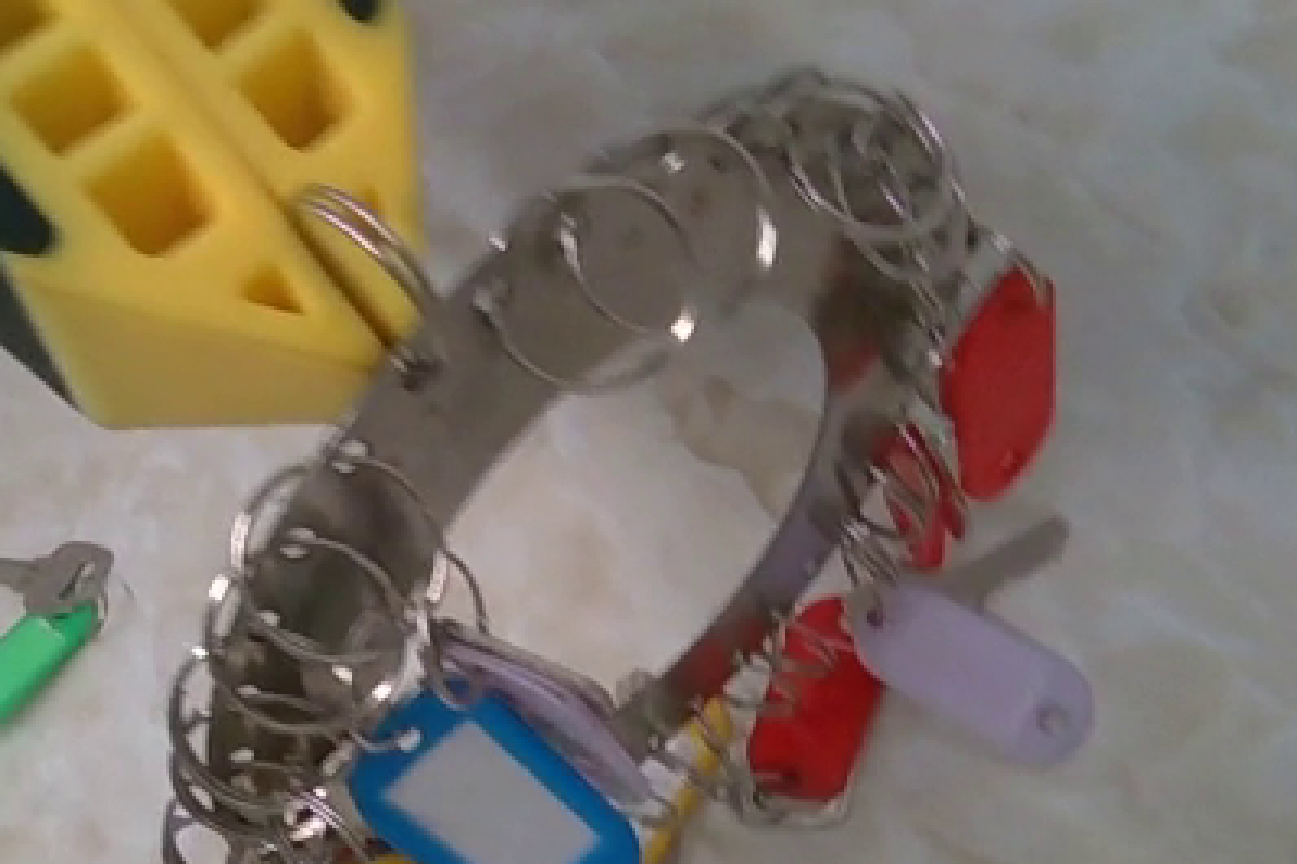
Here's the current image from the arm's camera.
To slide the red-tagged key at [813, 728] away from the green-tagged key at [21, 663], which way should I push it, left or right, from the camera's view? Right.
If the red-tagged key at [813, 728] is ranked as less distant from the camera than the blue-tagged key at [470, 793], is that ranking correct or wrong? Wrong.
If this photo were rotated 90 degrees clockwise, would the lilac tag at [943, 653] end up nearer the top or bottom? Bottom.
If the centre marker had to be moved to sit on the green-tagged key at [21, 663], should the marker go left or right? Left.
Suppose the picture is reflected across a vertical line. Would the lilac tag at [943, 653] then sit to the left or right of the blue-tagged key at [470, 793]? Left.
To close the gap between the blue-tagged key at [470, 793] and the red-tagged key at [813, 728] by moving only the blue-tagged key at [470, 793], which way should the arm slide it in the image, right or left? Right.
